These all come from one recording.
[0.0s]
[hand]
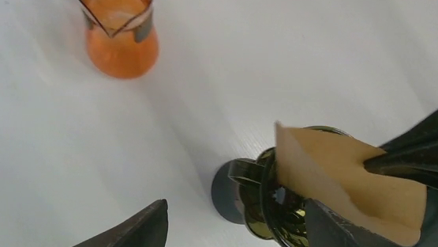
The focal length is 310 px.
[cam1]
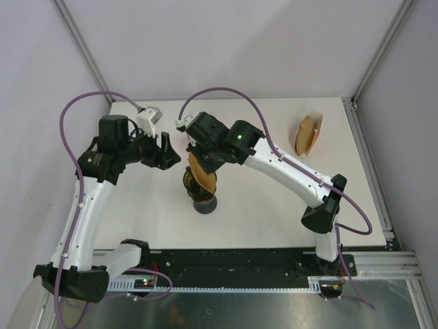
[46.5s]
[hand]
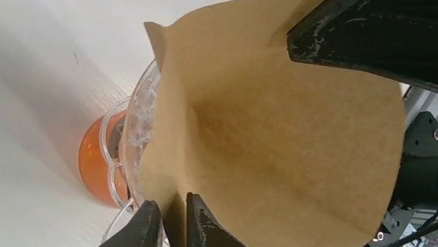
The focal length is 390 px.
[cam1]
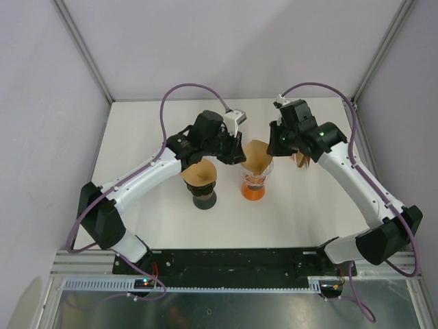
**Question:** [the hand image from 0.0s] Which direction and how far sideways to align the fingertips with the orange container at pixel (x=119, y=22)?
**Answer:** Left: 12.0 centimetres

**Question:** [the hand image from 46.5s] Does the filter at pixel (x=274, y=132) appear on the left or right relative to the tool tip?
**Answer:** Right

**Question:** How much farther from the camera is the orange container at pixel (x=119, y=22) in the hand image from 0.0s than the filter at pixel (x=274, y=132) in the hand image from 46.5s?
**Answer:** 13.3 centimetres

